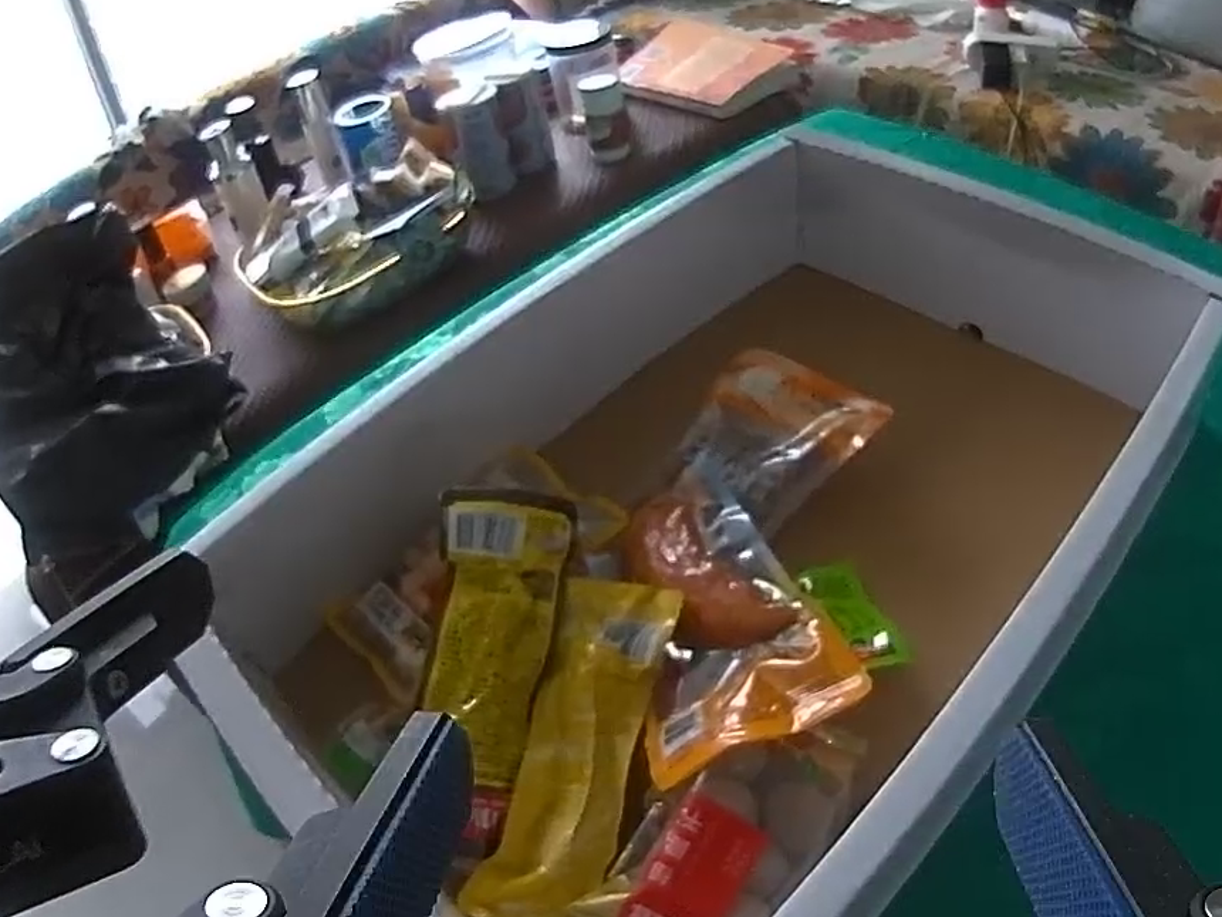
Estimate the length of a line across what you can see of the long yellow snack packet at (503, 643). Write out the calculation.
Physical span ≈ 5.0 cm
Endpoints: (434, 634), (549, 649)
Span in pixels = √((549 − 434)² + (649 − 634)²) = 116 px
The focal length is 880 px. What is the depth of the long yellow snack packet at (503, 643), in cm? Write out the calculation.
Distance = focal length × physical span ÷ span in pixels = 880 × 5.0 ÷ 116 = 37.9 cm
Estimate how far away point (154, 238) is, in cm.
77.8
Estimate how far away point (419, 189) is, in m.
0.768
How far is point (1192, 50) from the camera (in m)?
1.100
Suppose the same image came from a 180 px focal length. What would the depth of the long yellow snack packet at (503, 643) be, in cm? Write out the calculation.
Distance = focal length × physical span ÷ span in pixels = 180 × 5.0 ÷ 116 = 7.8 cm
